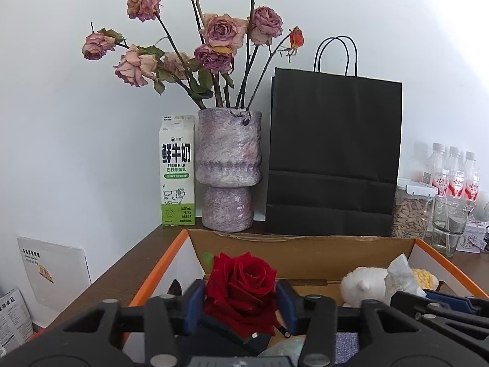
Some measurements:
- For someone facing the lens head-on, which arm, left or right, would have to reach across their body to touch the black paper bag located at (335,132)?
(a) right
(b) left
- a
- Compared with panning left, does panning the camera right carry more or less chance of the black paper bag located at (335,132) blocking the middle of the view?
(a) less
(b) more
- b
